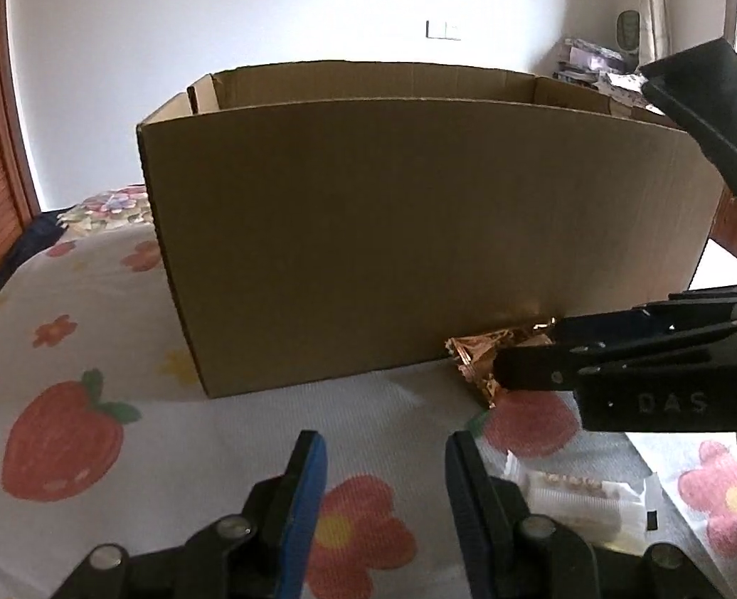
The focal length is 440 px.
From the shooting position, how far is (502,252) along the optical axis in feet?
0.592

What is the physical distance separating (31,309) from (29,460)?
0.489 feet

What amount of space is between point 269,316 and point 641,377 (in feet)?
0.437

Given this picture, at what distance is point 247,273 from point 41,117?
2.105 metres

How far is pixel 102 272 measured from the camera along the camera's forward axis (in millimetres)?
288

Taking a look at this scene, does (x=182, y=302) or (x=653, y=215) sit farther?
(x=653, y=215)

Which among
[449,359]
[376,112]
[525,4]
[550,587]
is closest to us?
[550,587]

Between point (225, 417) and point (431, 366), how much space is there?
0.326ft

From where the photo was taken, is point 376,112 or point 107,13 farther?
point 107,13

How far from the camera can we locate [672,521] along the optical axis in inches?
5.02

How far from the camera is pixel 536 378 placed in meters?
0.169

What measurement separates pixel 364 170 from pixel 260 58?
1824 mm

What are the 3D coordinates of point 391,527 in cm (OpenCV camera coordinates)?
(0.8, 8.0, 13.8)

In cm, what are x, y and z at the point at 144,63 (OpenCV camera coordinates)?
(-94.9, -101.2, 148.1)

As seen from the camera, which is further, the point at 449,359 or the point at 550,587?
the point at 449,359

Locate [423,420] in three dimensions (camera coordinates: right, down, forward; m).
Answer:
(0.023, 0.051, 0.180)

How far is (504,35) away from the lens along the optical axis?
173.0 cm

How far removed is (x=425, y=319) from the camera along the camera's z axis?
192mm

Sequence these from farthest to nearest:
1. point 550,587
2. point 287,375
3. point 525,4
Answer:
point 525,4 > point 287,375 > point 550,587

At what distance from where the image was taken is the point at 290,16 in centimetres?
153.2

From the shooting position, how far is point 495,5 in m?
1.636

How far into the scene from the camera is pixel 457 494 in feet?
0.324

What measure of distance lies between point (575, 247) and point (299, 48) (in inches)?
71.58
